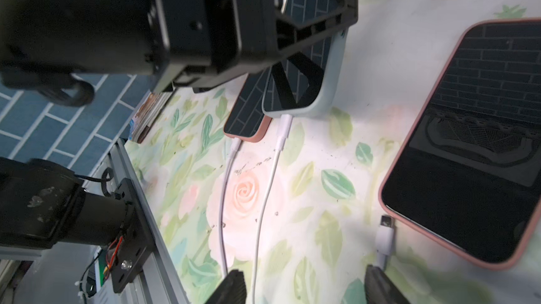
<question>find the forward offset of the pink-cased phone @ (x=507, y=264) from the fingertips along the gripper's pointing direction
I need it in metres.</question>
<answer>0.010m</answer>
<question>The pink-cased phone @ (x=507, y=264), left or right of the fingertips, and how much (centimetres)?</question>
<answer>10.3cm right</answer>
